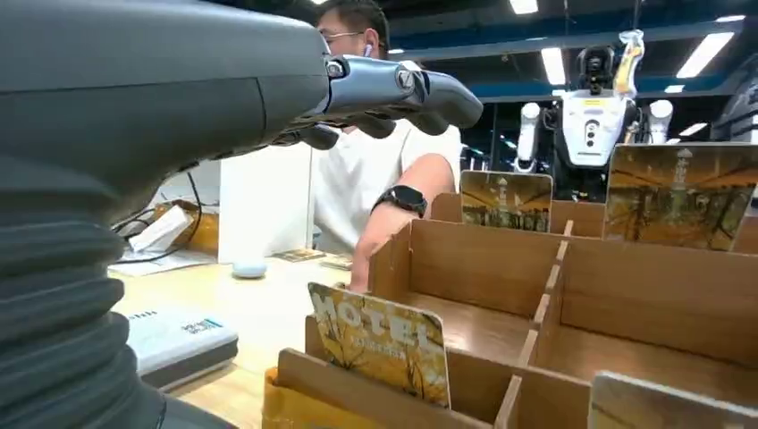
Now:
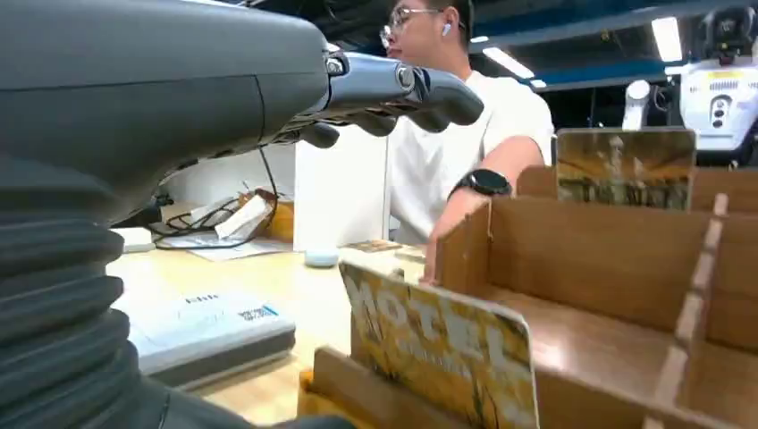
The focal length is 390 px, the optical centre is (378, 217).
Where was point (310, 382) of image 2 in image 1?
[274, 378]
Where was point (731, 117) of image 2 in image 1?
[599, 138]
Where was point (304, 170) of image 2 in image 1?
[230, 180]
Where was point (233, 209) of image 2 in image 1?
[149, 220]
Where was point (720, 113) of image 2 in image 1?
[592, 134]
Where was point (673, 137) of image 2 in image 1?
[539, 180]
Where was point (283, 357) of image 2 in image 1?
[227, 366]
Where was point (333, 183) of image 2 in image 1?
[259, 195]
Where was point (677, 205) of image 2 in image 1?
[542, 228]
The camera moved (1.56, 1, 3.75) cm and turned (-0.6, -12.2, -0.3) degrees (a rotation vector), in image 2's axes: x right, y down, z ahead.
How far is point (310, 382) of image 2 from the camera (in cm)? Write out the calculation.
Match in image 1: (274, 378)
Lens distortion: small
Without the rotation = (274, 378) rotated by (0.6, 12.2, 0.3) degrees = (359, 368)
Shift in x = 359 - 310 = 49 px
Pixels from centre = 359 - 378 = -19 px
Depth = (focal length * move right - pixels from centre * move ahead) / shift = (390 * 1.56 - (-19) * 3.75) / 49 = (608.4 - (-71.25)) / 49 = 679.65 / 49 = 13.9 cm
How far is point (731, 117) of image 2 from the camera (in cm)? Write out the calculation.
Match in image 1: (599, 138)
Lens distortion: small
Without the rotation = (599, 138) rotated by (0.6, 12.2, 0.3) degrees = (727, 122)
Shift in y = 122 - 117 = 5 px, too small to triangulate
Depth by eye: about 155.2 cm
